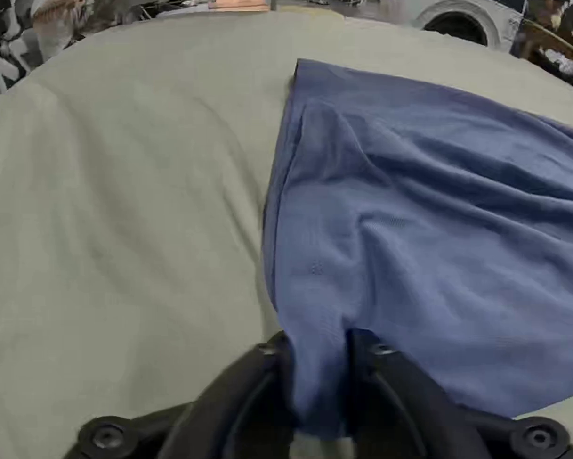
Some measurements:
Prompt: Pixel (x=438, y=244) is how far from the camera? No need to be exact.
Response: The depth is 16 centimeters.

Prompt: Pixel (x=544, y=154) is how far from the camera? No need to be exact.
Response: The depth is 20 centimeters.

Prompt: Pixel (x=267, y=107) is how far from the camera? No need to be exact.
Response: The depth is 21 centimeters.

Prompt: Pixel (x=445, y=258) is how far from the camera? No need to be exact.
Response: The depth is 16 centimeters.

Prompt: Pixel (x=447, y=254) is how far from the camera? No need to be exact.
Response: The depth is 16 centimeters.

Prompt: Pixel (x=393, y=290) is how far from the camera? No need to be exact.
Response: The depth is 15 centimeters.

Prompt: Let me know the depth of pixel (x=356, y=92). No need to be exact.
Response: The depth is 23 centimeters.

